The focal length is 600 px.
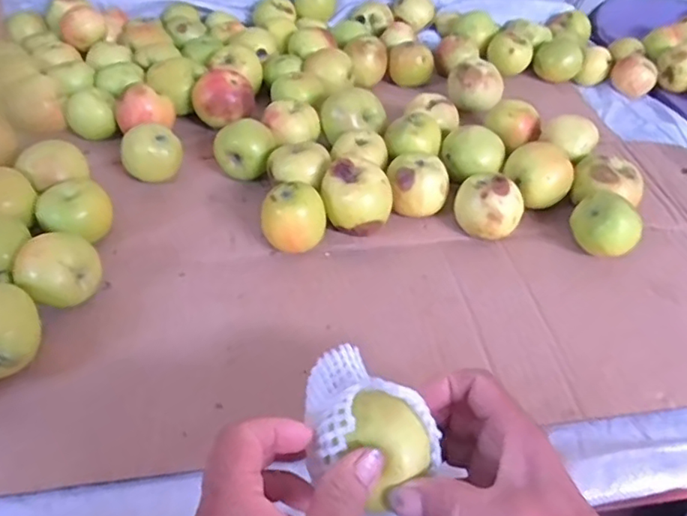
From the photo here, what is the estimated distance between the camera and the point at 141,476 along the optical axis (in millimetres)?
403

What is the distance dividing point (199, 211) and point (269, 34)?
0.32m

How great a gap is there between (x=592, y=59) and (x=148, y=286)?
0.67 meters

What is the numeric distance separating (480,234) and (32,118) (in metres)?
0.49

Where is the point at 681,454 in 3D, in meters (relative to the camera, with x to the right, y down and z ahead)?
(0.239, 0.139, 0.423)

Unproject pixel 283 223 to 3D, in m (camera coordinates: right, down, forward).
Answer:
(-0.054, -0.031, 0.537)

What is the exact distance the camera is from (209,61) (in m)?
0.74

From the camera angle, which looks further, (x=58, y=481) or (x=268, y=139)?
(x=268, y=139)

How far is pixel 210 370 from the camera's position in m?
0.47

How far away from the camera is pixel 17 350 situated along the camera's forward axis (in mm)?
428

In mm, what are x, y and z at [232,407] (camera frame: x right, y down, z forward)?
(-82, 110, 441)

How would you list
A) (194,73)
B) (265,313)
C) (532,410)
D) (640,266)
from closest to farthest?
(532,410) → (265,313) → (640,266) → (194,73)

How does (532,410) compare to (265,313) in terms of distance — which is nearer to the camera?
(532,410)

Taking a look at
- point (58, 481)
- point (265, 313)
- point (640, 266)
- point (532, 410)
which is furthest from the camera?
point (640, 266)

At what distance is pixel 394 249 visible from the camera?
57.8cm

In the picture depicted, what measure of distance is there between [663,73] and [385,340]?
60.0 centimetres

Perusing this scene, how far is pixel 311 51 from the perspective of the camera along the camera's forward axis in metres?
0.78

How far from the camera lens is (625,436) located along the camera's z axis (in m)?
0.44

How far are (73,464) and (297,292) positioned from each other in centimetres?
21.6

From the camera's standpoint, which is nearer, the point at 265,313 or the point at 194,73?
the point at 265,313

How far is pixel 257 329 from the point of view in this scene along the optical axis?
49.6cm

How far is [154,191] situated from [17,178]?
0.13m

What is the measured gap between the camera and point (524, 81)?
854mm
